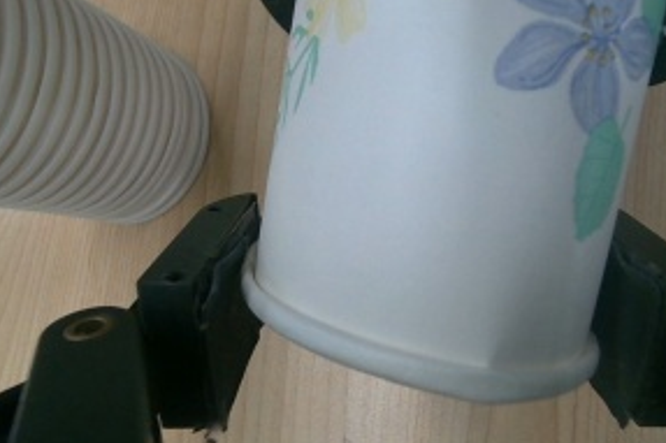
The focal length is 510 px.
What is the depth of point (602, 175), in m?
0.06
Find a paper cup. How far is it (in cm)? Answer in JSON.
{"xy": [467, 77], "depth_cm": 5.6}
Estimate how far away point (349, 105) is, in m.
0.06
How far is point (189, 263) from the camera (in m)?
0.07
